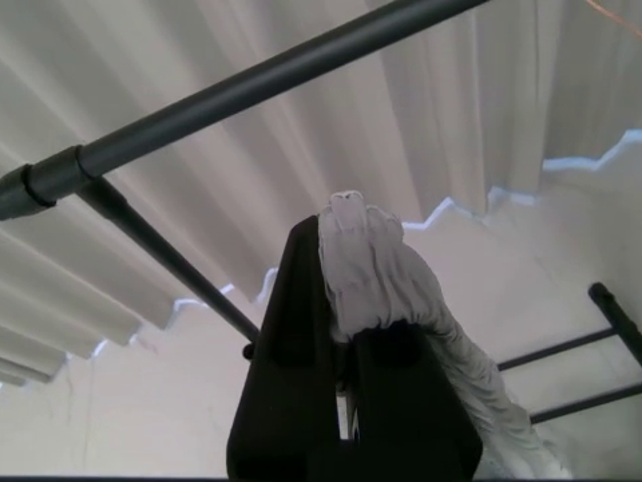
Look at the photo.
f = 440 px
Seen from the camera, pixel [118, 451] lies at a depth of 1.37 m.
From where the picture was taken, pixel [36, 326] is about 1.42 m away.
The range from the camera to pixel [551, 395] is 1.13 m.
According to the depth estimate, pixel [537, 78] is 1.09 m from the camera.
